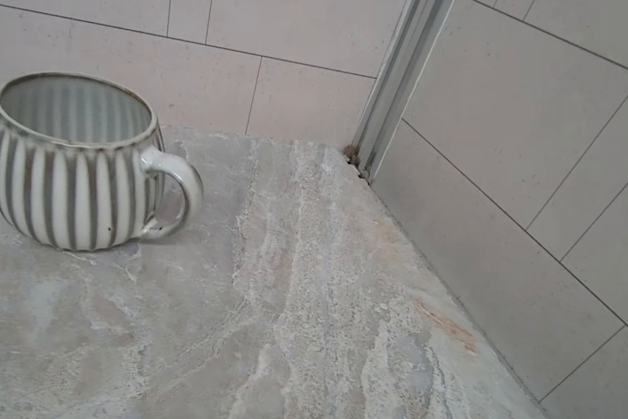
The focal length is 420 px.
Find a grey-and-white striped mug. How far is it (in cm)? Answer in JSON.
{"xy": [79, 165], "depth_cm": 21.9}
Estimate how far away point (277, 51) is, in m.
0.437
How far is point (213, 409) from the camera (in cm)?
21.5
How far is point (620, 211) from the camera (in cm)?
29.2
